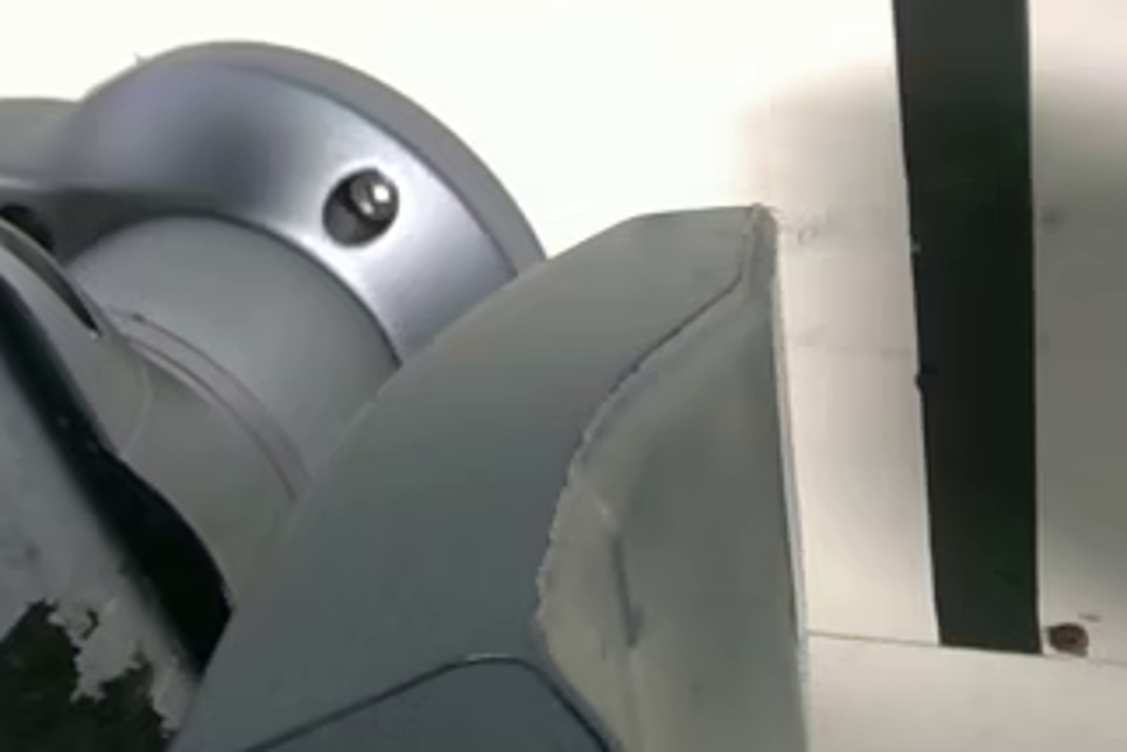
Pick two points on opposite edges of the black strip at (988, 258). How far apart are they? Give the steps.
True size ≈ 2.0 cm
Endpoints: (913, 262), (1035, 257)
Size in pixels = √((1035 - 913)² + (262 - 257)²) = 122 px
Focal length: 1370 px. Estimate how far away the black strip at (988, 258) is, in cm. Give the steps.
Depth = focal length · true size / size in pixels = 1370 · 2.0 / 122 = 22.5 cm
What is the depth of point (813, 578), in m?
0.270
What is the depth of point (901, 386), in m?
0.241
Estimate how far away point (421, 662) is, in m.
0.075
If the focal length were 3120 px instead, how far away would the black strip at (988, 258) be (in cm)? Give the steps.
Depth = focal length · true size / size in pixels = 3120 · 2.0 / 122 = 51.1 cm
